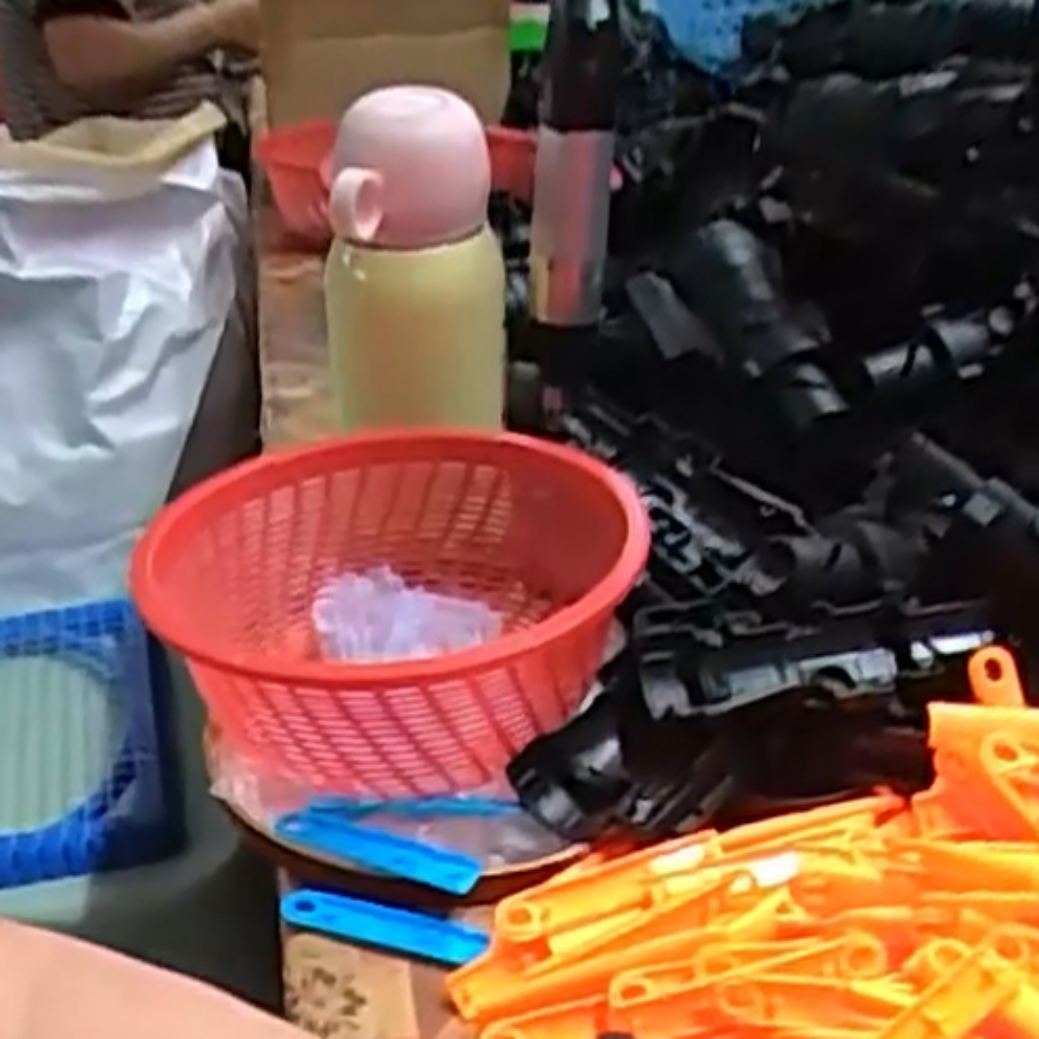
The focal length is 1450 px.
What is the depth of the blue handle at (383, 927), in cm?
47.1
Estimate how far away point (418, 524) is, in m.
0.519
